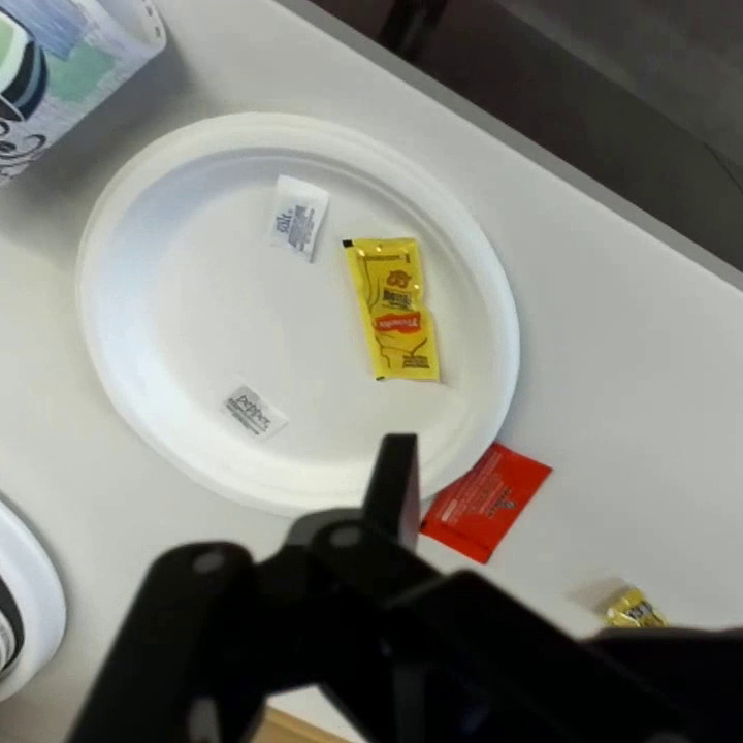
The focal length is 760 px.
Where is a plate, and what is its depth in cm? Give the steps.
Location: (183, 311)
Edges: (86, 347), (502, 269)
Span in pixels = √((502 - 86)² + (347 - 269)²) = 423 px
True span ≈ 21.9 cm
Distance from the camera = focal length · true span / span in pixels = 760 · 21.9 / 423 = 39.3 cm
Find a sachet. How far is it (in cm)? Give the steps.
Location: (394, 311)
Edges: (379, 238), (406, 379)
Span in pixels = √((406 - 379)² + (379 - 238)²) = 144 px
True span ≈ 7.7 cm
Distance from the camera = focal length · true span / span in pixels = 760 · 7.7 / 144 = 40.6 cm
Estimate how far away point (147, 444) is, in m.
0.450
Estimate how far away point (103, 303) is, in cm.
38.2
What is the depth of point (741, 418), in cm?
40.2
